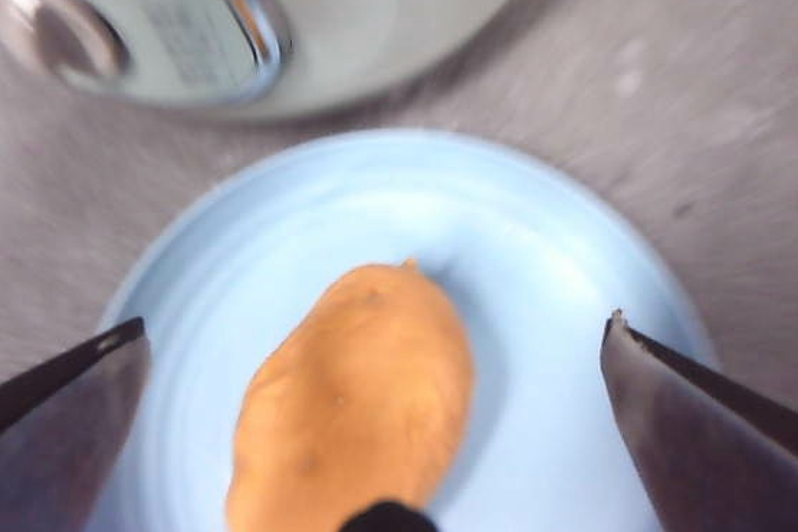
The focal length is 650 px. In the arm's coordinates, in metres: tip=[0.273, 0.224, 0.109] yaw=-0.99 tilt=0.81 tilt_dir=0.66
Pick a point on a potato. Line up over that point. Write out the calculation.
Potato: pixel (355, 413)
Where the gripper would land: (388, 374)
Error right in the picture ≈ -0.009 m
Error up in the picture ≈ -0.010 m
Picture right, in the arm's axes = (cos(yaw), sin(yaw)) = (cos(-0.99), sin(-0.99)) = (0.549, -0.836)
Picture up, in the arm's axes = (-sin(yaw), cos(yaw)) = (0.836, 0.549)
Move = error right × picture right + error up × picture up = -0.009 × (0.549, -0.836) + (-0.010) × (0.836, 0.549) = (-0.013, 0.002) m
Target = tip + move = (0.273, 0.224) + (-0.013, 0.002) = (0.260, 0.226) m
Length of the move = √((-0.013)² + 0.002²) = 0.013 m
Lined up before moving (within 0.02 m)? 0.013 < 0.02, so yes
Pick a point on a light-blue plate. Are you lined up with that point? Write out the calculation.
Light-blue plate: pixel (534, 259)
Where the gripper would land: (388, 374)
Error right in the picture ≈ 0.050 m
Error up in the picture ≈ 0.049 m
Picture right, in the arm's axes = (cos(yaw), sin(yaw)) = (cos(-0.99), sin(-0.99)) = (0.549, -0.836)
Picture up, in the arm's axes = (-sin(yaw), cos(yaw)) = (0.836, 0.549)
Move = error right × picture right + error up × picture up = 0.050 × (0.549, -0.836) + 0.049 × (0.836, 0.549) = (0.068, -0.015) m
Target = tip + move = (0.273, 0.224) + (0.068, -0.015) = (0.341, 0.209) m
Length of the move = √(0.068² + (-0.015)²) = 0.070 m
Lined up (within 0.02 m)? 0.070 ≥ 0.02, so no
